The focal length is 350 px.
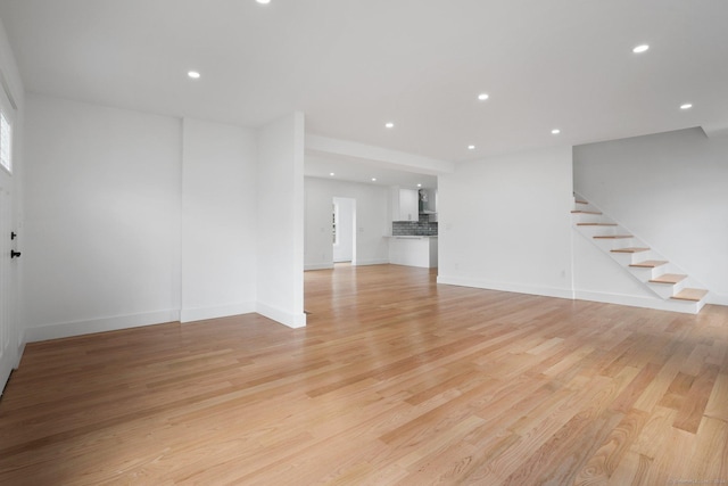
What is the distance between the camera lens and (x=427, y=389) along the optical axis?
93.0 inches

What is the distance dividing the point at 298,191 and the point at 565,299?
441 cm

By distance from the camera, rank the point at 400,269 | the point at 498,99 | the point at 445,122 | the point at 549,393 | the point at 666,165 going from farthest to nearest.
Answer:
the point at 400,269 > the point at 666,165 > the point at 445,122 > the point at 498,99 > the point at 549,393

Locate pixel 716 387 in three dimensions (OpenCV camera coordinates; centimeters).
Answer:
(241, 99, 239)

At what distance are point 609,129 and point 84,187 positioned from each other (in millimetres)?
6327

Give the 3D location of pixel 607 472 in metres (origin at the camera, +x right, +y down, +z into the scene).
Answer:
(1.07, 1.01, 1.54)

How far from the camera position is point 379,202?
11.2 meters

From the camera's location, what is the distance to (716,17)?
2.21 metres

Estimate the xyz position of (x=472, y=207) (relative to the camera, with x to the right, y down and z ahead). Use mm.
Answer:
(2111, -685, 6789)

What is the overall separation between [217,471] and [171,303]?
322 cm

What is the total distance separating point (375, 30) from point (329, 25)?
0.31 metres

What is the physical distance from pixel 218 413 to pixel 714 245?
6658 mm

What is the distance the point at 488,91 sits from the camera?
338 cm

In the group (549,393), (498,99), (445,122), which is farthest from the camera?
(445,122)

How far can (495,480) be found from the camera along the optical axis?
148cm

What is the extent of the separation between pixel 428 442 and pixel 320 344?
1783mm

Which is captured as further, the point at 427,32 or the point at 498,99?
the point at 498,99

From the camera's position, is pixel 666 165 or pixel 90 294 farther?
pixel 666 165

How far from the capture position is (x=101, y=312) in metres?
3.83

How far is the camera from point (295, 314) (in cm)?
397

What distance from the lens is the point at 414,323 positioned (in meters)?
4.11

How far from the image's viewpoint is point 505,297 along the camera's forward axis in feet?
18.5

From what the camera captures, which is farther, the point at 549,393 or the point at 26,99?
the point at 26,99
